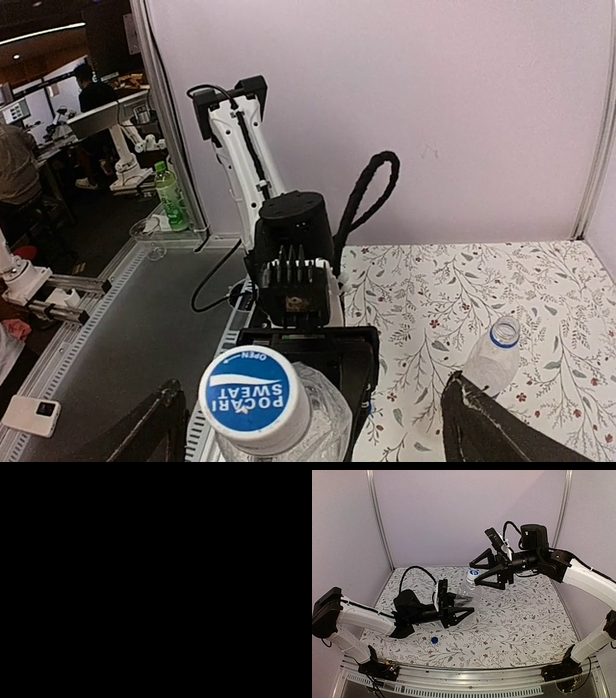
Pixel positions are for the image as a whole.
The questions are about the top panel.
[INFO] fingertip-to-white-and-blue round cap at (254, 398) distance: 0.9 inches
